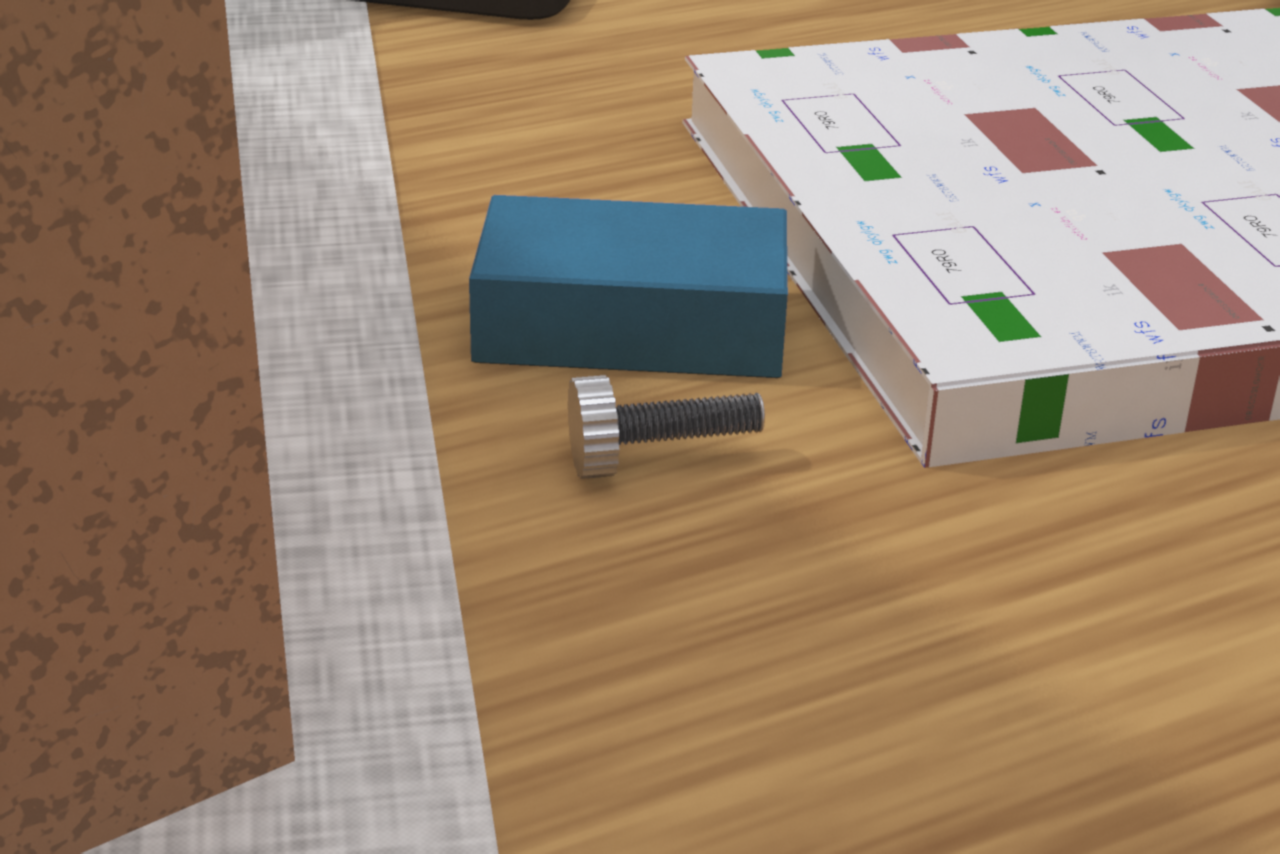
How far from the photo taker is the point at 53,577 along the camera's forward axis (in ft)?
0.865

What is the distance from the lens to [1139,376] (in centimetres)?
38.6

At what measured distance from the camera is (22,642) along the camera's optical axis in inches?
10.45

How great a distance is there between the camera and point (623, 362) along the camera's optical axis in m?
0.410

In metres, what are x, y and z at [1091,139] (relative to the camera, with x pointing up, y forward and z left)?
(0.068, 0.471, -0.107)

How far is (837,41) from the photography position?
1.869 feet

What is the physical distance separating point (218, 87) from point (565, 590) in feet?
0.429

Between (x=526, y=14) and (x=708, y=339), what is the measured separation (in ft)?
0.651

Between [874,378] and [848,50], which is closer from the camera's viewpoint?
[874,378]

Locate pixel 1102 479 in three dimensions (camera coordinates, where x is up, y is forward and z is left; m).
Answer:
(-0.010, 0.382, -0.089)

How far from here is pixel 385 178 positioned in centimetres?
48.2

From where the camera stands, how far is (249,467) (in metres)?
0.275

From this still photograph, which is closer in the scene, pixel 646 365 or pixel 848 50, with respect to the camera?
pixel 646 365

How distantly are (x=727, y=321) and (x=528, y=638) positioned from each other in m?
0.095

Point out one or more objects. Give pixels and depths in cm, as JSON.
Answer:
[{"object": "bolt", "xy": [646, 422], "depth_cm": 37.3}]

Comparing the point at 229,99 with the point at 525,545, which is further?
the point at 525,545

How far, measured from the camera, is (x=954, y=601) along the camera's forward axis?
348mm

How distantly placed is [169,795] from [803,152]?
0.231 metres
